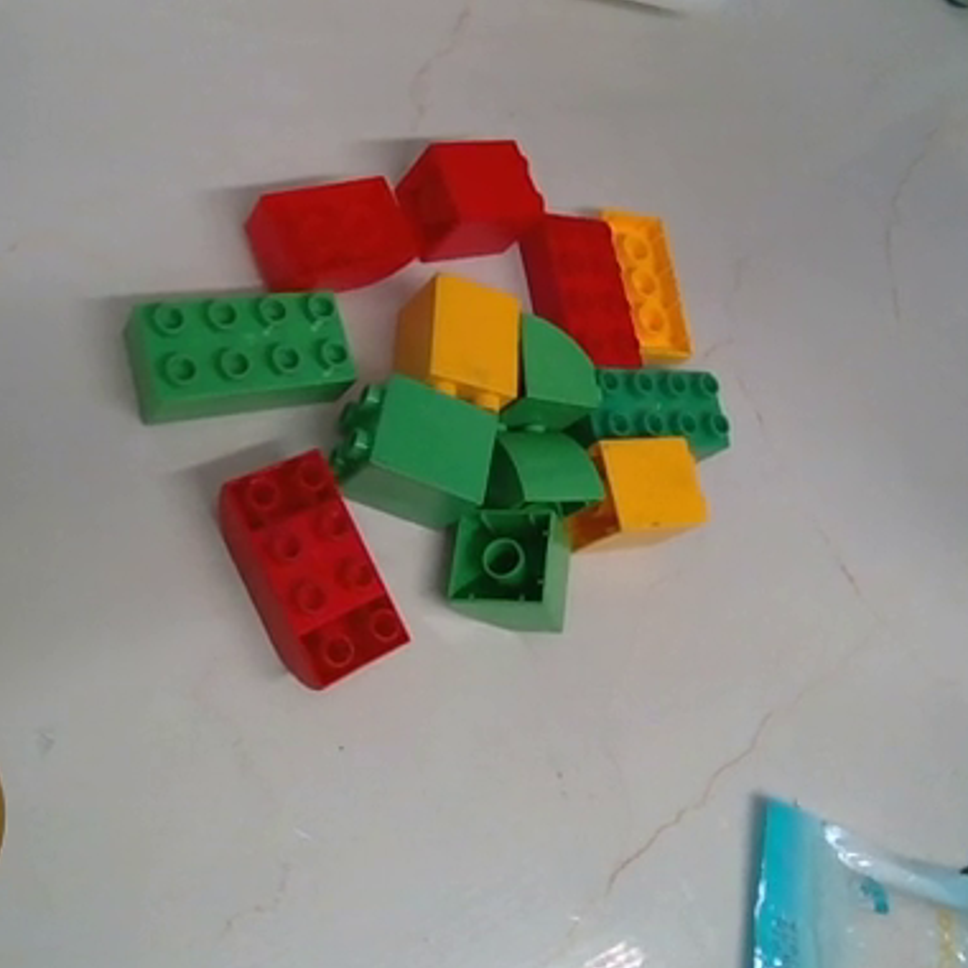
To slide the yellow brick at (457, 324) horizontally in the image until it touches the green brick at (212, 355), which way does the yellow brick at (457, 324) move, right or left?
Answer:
left
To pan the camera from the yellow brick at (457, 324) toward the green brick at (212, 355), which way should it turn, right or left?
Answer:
left
